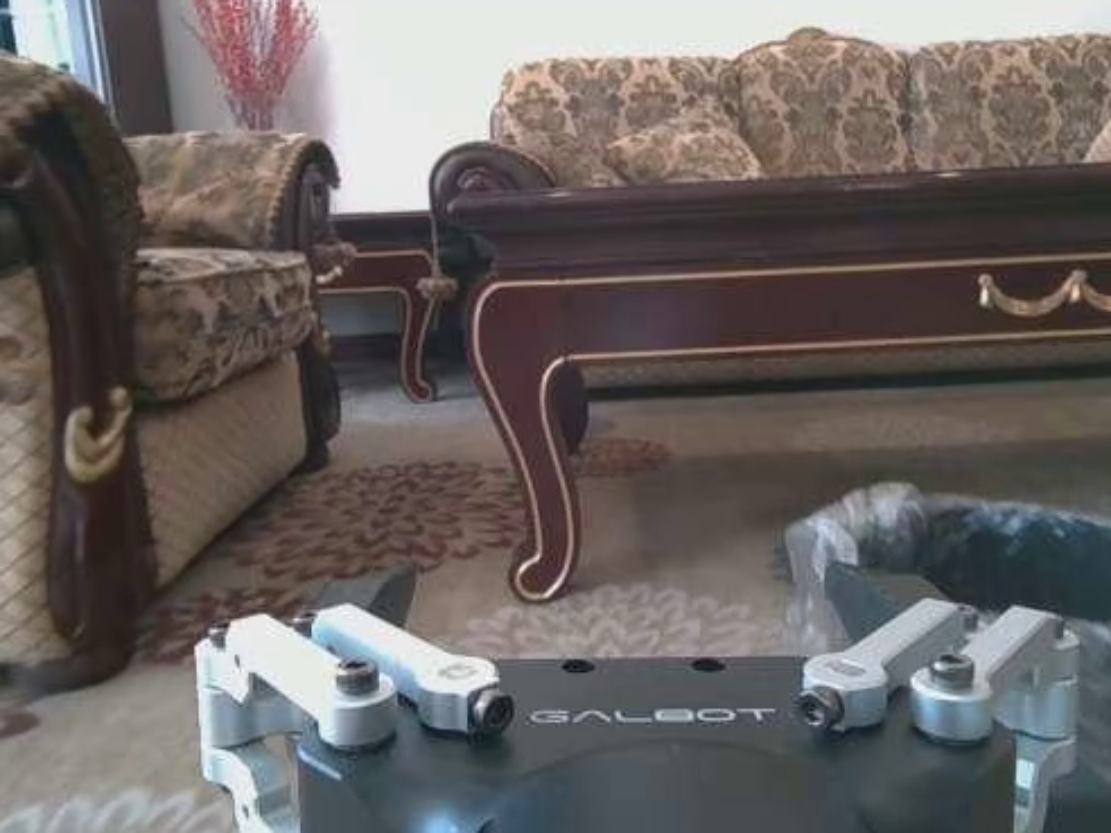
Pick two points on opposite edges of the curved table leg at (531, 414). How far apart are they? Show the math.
True size: about 38.1 cm
Opposite edges: (510, 294), (563, 589)
Size in pixels = sqrt((563 - 510)^2 + (589 - 294)^2) = 300 px
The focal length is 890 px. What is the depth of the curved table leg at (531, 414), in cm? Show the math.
Depth = focal length * true size / size in pixels = 890 * 38.1 / 300 = 113.0 cm
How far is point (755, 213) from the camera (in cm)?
102.3
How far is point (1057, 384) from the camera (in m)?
2.21
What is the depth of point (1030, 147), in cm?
265.0
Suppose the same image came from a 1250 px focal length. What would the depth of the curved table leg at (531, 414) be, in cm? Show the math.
Depth = focal length * true size / size in pixels = 1250 * 38.1 / 300 = 158.8 cm
